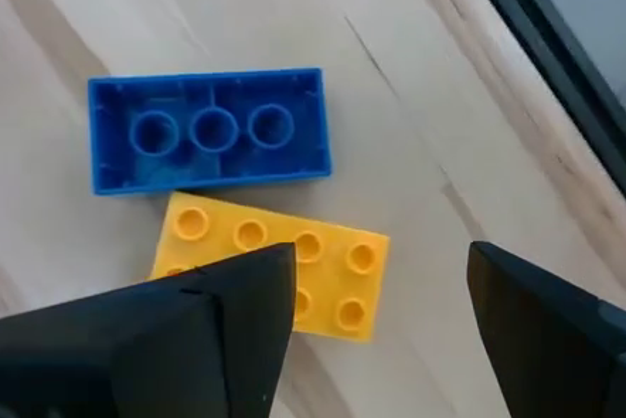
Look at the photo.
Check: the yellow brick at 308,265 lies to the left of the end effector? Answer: yes
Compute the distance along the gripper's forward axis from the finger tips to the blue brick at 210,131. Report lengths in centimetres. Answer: 2.9 centimetres
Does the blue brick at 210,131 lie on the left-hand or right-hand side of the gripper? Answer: left
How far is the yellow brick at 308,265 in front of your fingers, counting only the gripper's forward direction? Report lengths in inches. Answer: 0.6 inches
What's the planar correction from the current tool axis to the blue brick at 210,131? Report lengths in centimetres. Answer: left by 4.7 centimetres, then up by 2.5 centimetres
